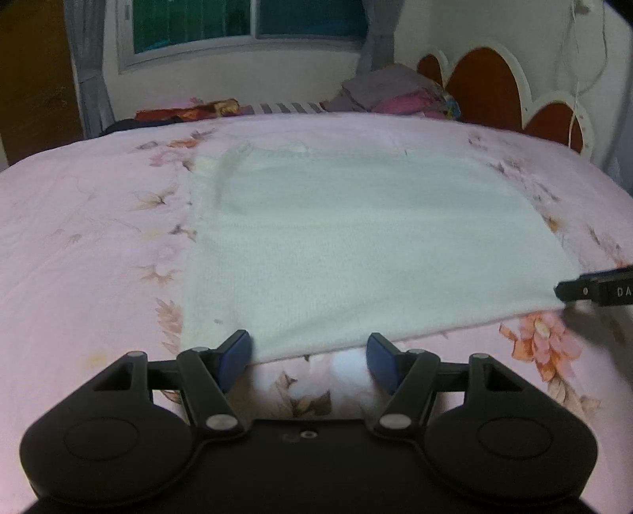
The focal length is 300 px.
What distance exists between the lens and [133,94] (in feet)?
4.359

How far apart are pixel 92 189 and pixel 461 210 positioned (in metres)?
0.415

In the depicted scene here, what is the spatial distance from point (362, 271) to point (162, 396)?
5.64 inches

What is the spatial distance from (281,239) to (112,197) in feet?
0.673

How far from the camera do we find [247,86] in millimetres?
1535

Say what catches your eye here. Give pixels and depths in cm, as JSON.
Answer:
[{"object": "pale white knit garment", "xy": [356, 246], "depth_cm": 21.5}, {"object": "red scalloped headboard", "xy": [498, 87], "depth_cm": 101.1}, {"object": "pink floral bedspread", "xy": [78, 256], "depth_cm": 18.9}]

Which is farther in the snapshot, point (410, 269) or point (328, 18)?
point (328, 18)

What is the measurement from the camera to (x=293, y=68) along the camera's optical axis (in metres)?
1.526

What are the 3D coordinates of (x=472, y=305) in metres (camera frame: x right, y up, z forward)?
(0.109, -0.025, 0.177)

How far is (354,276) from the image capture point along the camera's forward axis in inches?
7.52

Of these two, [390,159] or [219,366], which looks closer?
[219,366]

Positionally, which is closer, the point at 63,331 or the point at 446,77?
the point at 63,331

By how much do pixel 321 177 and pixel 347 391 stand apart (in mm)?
221

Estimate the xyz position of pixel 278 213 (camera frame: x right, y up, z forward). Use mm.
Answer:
(-27, 45, 239)

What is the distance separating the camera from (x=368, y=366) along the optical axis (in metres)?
0.142

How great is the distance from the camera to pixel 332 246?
0.212 m

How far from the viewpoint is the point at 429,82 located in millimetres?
1242

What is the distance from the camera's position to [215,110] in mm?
1105
